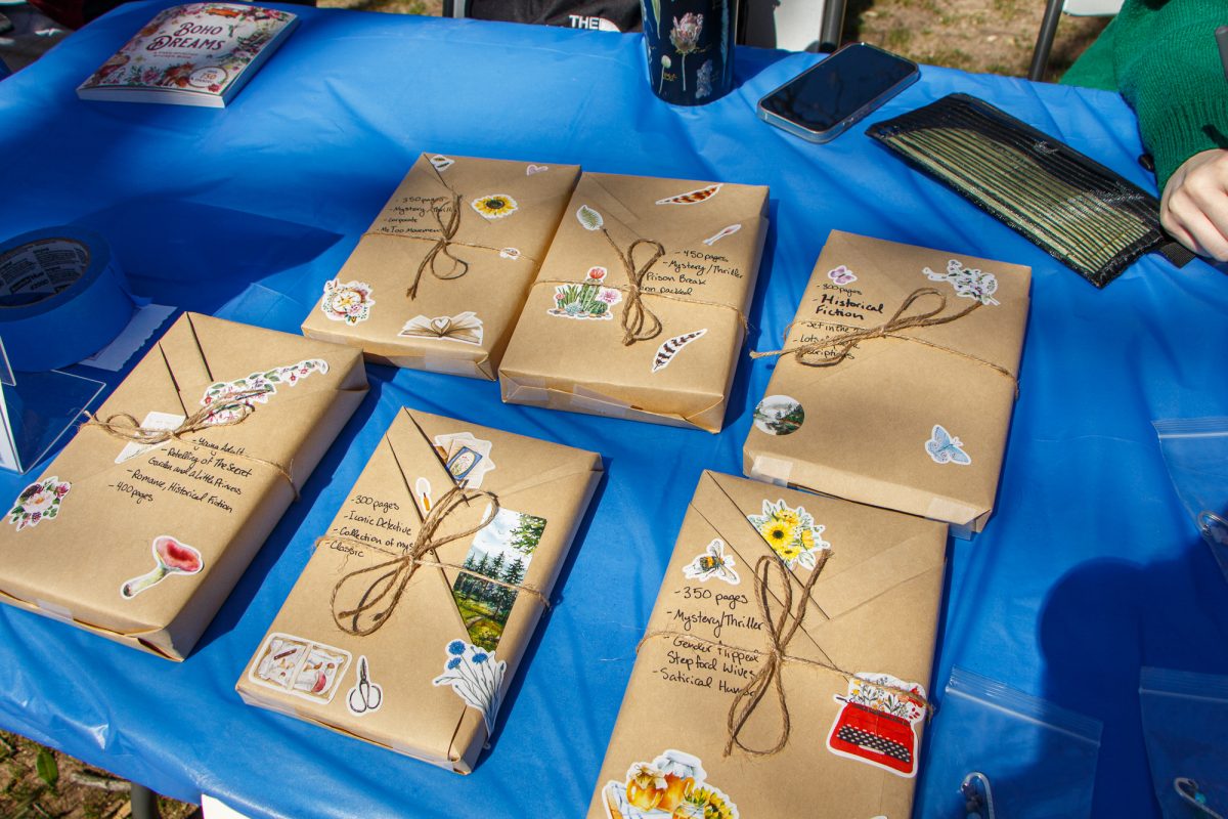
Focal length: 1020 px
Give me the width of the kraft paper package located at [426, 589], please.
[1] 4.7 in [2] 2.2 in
1
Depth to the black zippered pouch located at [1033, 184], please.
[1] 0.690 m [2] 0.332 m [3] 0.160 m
1
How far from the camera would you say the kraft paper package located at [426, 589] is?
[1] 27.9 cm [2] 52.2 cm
2
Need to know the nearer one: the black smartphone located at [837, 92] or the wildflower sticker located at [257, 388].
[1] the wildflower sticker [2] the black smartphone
1
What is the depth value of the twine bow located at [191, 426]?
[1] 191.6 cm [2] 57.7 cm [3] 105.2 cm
2
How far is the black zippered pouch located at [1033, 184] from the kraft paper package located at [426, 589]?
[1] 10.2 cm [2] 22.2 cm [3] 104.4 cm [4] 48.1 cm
4
